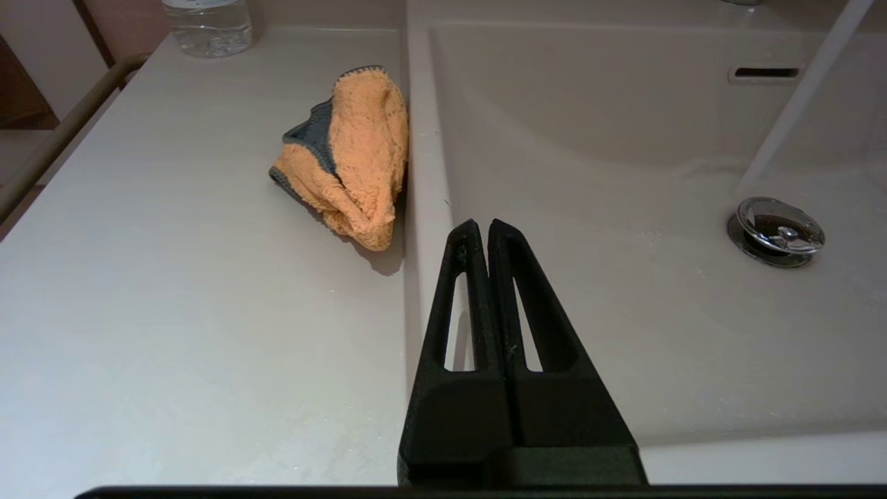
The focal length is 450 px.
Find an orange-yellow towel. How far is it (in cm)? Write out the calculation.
Location: (353, 152)
Opposite edges: (317, 213), (407, 109)
Size in pixels = √((407 - 317)² + (213 - 109)²) = 138 px
Actual size ≈ 7.3 cm
Distance = focal length × actual size / size in pixels = 450 × 7.3 / 138 = 23.8 cm
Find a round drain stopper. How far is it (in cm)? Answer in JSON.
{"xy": [776, 228], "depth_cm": 33.0}
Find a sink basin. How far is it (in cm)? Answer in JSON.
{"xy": [624, 291], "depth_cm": 29.9}
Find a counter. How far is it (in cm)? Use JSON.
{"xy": [174, 278], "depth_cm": 24.0}
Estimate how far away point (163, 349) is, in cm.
21.1
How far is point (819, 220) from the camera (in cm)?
36.2
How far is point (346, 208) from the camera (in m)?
0.220
